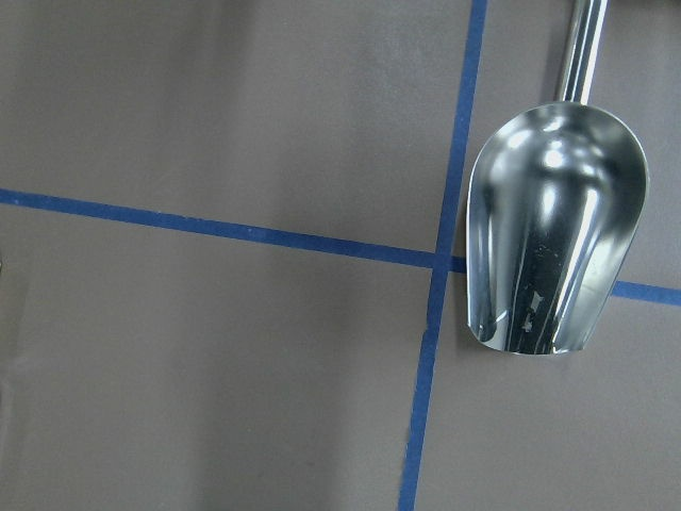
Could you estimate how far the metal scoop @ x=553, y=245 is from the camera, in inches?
Around 11.2in
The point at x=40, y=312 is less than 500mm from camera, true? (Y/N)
Y
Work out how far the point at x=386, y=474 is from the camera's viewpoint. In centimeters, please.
Around 30.8cm
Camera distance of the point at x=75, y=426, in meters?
Around 0.321m
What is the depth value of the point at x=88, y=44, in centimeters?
Around 34.1cm
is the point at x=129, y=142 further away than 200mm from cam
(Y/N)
Y
